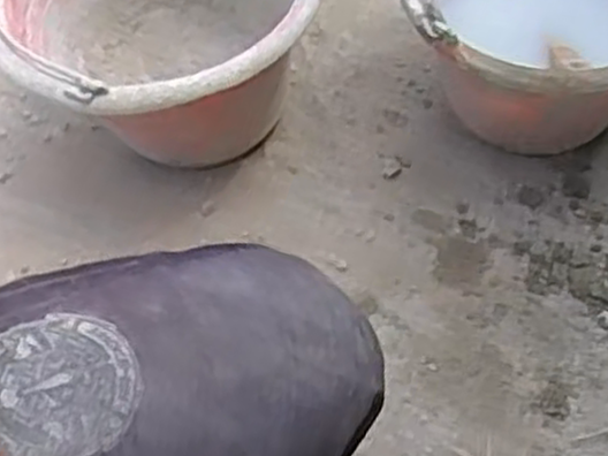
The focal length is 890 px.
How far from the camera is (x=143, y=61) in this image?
80.2cm

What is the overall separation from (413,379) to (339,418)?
0.246 metres

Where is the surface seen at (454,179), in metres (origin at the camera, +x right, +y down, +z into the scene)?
(0.125, -0.041, 0.734)

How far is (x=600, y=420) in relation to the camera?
2.069ft

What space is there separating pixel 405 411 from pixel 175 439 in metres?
0.301

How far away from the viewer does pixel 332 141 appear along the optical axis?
772 mm

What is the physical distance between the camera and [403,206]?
0.733 m

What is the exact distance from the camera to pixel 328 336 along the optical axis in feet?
1.395

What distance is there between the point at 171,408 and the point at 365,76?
1.565 feet

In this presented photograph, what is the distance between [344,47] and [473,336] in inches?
11.99

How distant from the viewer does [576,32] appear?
778 mm

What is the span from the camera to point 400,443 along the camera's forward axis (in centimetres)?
64.0

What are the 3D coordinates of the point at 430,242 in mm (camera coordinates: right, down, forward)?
(102, 12, 713)

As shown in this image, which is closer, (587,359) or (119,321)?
(119,321)

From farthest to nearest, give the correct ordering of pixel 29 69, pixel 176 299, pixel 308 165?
1. pixel 308 165
2. pixel 29 69
3. pixel 176 299

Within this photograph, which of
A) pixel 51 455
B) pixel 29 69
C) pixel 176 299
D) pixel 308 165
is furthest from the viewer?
pixel 308 165

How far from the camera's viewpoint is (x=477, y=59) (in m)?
0.606

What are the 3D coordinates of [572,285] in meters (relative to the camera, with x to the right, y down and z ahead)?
(0.211, 0.045, 0.686)

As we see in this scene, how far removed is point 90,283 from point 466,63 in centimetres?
31.6

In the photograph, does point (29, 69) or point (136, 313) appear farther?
point (29, 69)

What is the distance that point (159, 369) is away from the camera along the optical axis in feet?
1.298

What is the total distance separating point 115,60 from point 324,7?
0.639 feet

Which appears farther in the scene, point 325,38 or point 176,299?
point 325,38
